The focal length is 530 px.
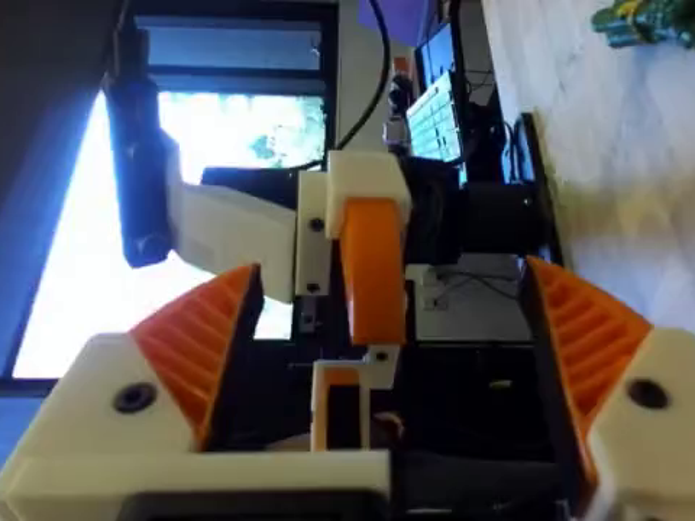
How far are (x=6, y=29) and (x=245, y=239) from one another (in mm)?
3220

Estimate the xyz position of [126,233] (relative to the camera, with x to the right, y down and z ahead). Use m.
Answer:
(-0.135, -0.017, 0.336)

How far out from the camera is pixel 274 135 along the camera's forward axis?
9.539 ft

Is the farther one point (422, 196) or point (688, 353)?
point (422, 196)

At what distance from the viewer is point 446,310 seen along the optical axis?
232.6cm

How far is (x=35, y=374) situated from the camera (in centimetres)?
220.4

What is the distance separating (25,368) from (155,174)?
2.263 m

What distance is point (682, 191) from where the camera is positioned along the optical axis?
25.6 centimetres

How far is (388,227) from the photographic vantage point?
0.206 m

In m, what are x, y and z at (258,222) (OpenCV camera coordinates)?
(-0.051, -0.022, 0.309)

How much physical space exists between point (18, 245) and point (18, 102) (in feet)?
2.543

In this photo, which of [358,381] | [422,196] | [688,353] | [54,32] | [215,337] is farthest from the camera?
[54,32]

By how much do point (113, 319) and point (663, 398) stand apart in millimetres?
2481

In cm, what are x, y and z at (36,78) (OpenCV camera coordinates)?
(-152.4, -89.7, 270.0)

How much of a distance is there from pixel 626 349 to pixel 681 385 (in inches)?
0.63

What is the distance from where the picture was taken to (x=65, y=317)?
231.3 cm

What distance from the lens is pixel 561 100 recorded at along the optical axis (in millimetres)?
409

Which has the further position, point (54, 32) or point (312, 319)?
point (54, 32)

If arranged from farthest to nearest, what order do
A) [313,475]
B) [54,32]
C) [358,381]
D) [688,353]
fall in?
1. [54,32]
2. [358,381]
3. [688,353]
4. [313,475]

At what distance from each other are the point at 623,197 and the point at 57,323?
2.432 metres

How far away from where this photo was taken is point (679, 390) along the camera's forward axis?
0.108m

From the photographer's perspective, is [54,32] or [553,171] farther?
[54,32]

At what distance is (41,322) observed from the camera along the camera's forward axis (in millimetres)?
2292
